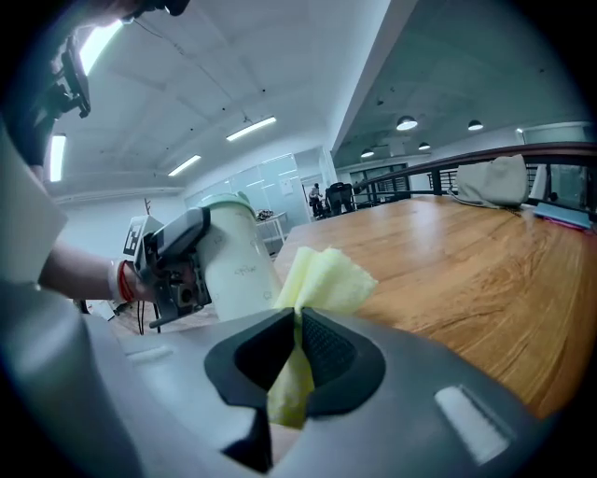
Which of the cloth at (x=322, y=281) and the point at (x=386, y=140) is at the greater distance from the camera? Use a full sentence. Of the pair the cloth at (x=322, y=281) and the point at (x=386, y=140), the one farther out is the point at (x=386, y=140).
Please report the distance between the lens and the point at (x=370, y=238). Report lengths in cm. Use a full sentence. Looking through the camera, the point at (x=370, y=238) is about 37.5 centimetres away.
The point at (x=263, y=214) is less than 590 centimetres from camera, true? Yes.
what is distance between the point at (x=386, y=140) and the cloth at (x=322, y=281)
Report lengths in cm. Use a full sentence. As the crow flies, the point at (x=386, y=140) to the cloth at (x=322, y=281) is 680.4 centimetres.
